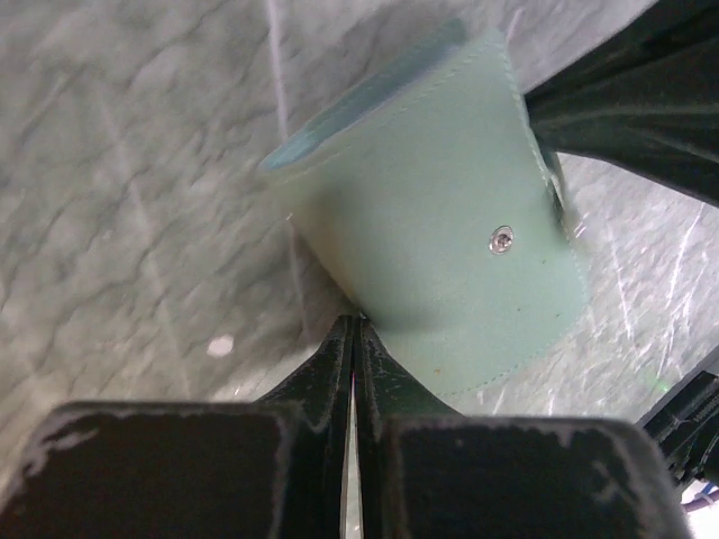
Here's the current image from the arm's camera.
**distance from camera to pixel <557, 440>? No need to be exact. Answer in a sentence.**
In this image, the depth of pixel <557, 440> is roughly 0.03 metres.

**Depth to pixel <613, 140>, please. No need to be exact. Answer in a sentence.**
The camera sees pixel <613, 140> at a depth of 0.12 metres.

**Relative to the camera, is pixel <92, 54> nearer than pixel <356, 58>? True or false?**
True

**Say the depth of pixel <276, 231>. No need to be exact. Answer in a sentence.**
The camera depth at pixel <276, 231> is 0.13 metres.

